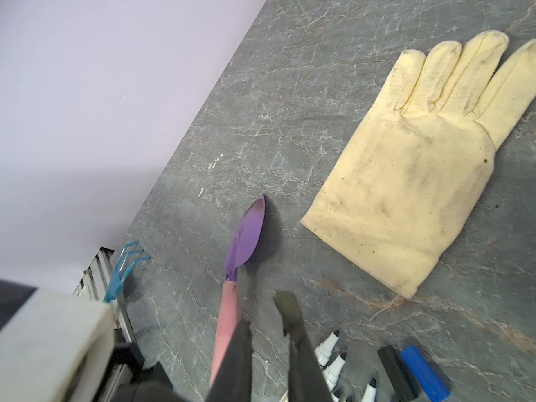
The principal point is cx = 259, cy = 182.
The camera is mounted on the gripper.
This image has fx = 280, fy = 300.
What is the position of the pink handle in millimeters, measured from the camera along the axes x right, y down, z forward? (-43, 134, 308)
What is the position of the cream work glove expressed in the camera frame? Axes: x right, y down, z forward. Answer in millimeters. (126, 12, 261)
